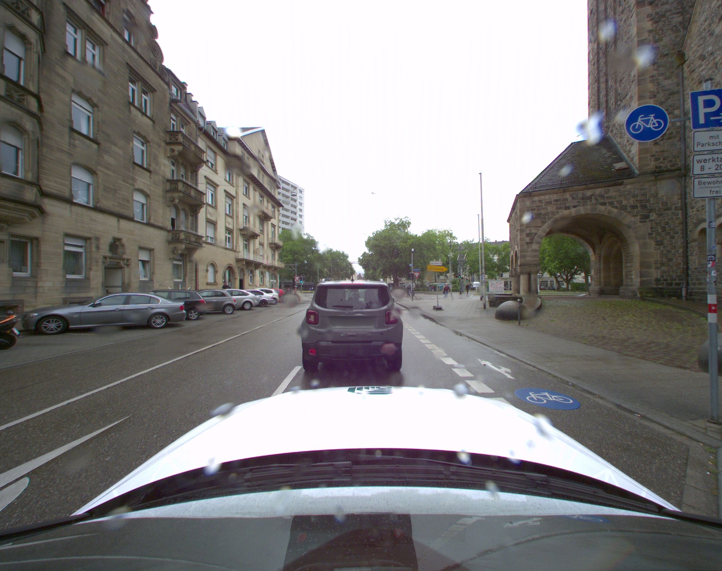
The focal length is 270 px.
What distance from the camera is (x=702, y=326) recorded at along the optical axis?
25.3 ft

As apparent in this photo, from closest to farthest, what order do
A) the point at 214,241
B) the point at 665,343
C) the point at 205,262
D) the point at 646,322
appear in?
1. the point at 665,343
2. the point at 646,322
3. the point at 205,262
4. the point at 214,241

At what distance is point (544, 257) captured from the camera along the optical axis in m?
62.3

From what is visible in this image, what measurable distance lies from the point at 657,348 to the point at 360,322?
22.3 feet

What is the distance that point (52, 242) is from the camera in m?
12.5

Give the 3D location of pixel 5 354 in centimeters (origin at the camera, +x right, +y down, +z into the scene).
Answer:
(-896, 173, 671)

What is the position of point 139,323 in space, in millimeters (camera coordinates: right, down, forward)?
(-8711, 1493, 10404)

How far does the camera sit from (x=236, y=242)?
101 feet

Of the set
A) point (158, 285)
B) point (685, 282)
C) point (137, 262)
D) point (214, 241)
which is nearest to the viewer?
point (685, 282)

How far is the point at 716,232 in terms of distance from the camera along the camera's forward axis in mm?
11621

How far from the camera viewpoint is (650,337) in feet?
22.8

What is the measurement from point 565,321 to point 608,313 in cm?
253

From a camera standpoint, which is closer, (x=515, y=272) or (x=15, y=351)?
(x=15, y=351)

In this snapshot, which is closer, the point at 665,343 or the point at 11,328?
the point at 665,343

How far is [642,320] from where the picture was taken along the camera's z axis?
9.02 meters

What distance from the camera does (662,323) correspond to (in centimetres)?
824

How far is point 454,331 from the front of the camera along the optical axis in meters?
9.53

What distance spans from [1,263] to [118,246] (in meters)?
5.56

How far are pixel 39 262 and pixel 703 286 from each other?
2974cm

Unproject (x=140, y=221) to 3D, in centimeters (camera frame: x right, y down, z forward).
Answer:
(-1481, -402, 1775)

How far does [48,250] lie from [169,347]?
1074 cm

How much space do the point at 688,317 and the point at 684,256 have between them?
6892mm

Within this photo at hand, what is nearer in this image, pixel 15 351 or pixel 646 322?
pixel 15 351
